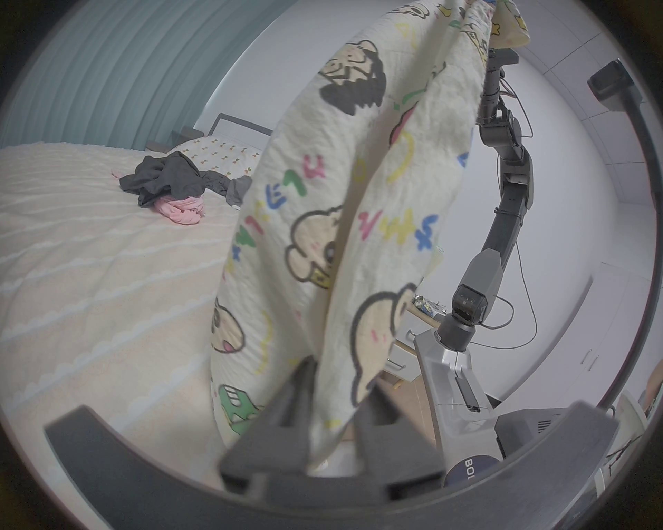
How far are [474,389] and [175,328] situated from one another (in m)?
0.51

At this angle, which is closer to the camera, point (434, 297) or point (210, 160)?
point (210, 160)

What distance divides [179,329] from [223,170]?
961mm

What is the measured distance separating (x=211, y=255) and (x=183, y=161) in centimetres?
39.0

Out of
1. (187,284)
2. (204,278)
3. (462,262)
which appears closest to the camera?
(187,284)

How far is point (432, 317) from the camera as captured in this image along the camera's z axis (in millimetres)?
803

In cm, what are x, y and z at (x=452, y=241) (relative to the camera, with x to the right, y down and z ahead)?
(78.1, -14.8, 99.9)

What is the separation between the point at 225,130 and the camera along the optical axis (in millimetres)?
1025

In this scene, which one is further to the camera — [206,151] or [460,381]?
[206,151]

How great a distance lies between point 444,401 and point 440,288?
1.01 metres

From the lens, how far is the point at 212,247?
378 millimetres

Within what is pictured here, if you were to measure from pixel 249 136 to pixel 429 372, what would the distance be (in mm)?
1521

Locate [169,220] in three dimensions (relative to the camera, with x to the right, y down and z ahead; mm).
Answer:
(-406, -113, 348)

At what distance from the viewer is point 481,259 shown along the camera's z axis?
333 mm

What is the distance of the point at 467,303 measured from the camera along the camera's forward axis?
0.33 metres

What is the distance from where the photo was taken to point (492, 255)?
0.31 metres

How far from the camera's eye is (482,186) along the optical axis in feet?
2.97

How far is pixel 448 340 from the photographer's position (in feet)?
1.13

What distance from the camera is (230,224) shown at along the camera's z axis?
54.4 centimetres

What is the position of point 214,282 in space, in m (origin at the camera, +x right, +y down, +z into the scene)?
(-0.212, 0.032, 0.294)

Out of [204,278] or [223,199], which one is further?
[223,199]

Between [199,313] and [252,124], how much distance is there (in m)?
1.35

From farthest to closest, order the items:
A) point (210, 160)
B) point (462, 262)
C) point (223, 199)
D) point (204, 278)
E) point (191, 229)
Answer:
point (462, 262), point (210, 160), point (223, 199), point (191, 229), point (204, 278)
